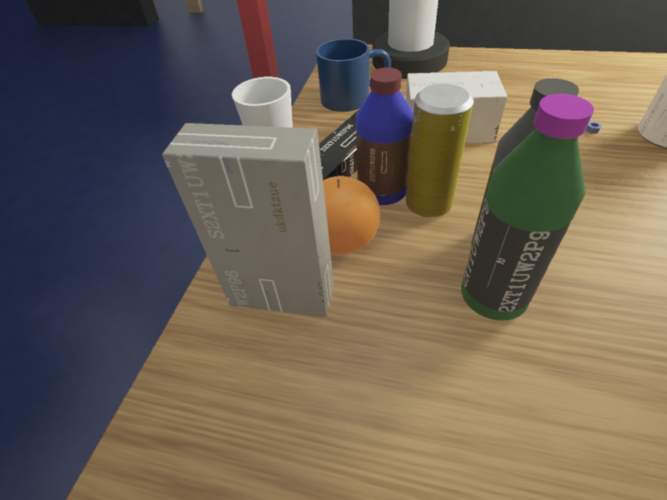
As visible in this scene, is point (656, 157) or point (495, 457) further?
point (656, 157)

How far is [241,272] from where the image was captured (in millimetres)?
352

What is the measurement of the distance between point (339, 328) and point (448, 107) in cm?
22.0

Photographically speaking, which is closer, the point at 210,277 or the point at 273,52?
the point at 210,277

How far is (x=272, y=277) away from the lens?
0.350 m

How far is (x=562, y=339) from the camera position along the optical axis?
35.3 centimetres

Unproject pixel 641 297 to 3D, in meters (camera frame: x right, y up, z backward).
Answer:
(0.282, -0.043, -0.376)

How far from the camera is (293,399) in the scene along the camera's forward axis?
0.333 meters

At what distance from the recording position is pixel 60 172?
1.651 m

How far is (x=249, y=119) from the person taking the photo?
45.9cm

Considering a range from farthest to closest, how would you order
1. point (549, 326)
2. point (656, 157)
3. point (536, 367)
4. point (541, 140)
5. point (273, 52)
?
point (273, 52)
point (656, 157)
point (549, 326)
point (536, 367)
point (541, 140)

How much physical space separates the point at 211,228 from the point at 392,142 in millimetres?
207

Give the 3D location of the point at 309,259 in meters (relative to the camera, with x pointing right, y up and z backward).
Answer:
(-0.019, -0.008, -0.323)

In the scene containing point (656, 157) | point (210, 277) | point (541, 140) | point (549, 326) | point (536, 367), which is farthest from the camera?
point (656, 157)

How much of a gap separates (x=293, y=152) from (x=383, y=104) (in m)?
0.180

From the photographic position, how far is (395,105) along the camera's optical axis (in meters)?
0.403

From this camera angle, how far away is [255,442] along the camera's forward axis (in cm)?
31.3

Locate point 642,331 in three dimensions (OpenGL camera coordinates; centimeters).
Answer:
(26.6, -7.0, -35.4)

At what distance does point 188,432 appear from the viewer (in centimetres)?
32.1

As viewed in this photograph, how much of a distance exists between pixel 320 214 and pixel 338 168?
0.613 ft

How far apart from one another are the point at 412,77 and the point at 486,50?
28.6 cm

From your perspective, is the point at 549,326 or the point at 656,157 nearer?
the point at 549,326

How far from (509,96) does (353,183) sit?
379mm
